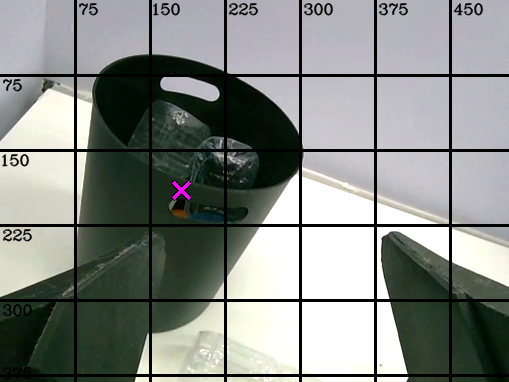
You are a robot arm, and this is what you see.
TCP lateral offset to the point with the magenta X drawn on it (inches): 2.8 left
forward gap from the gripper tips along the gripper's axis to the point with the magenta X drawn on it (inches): 4.0
